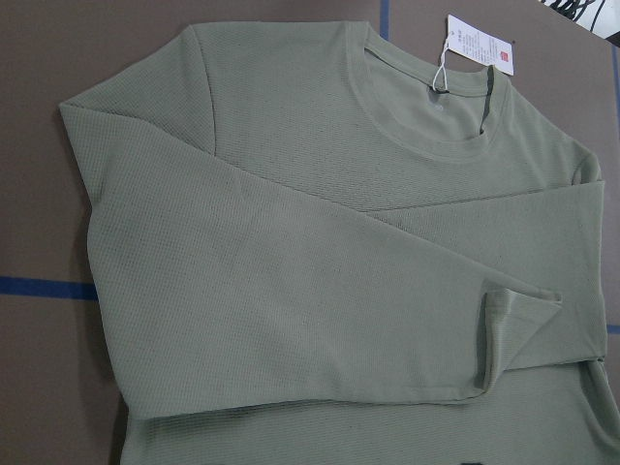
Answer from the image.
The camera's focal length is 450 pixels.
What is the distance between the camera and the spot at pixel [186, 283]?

~0.30 m.

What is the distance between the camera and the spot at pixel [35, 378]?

~0.25 m.

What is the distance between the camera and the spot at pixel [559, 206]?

~0.50 m.

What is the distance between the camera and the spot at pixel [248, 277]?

~0.32 m.

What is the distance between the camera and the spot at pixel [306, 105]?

~0.37 m.

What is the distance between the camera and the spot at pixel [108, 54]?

~0.30 m.

